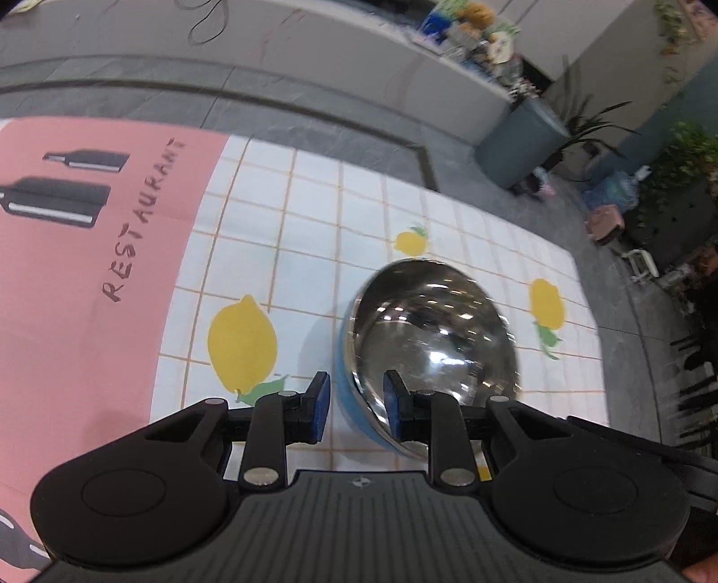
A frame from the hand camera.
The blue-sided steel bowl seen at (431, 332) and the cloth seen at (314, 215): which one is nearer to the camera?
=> the blue-sided steel bowl
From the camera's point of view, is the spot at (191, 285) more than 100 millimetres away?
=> yes
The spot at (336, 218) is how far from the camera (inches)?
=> approx. 11.6 inches
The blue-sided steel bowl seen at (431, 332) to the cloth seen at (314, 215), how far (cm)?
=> approx. 14.6 centimetres
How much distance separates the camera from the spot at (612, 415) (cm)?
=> approx. 105.9 centimetres
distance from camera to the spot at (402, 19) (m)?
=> approx. 1.076 metres
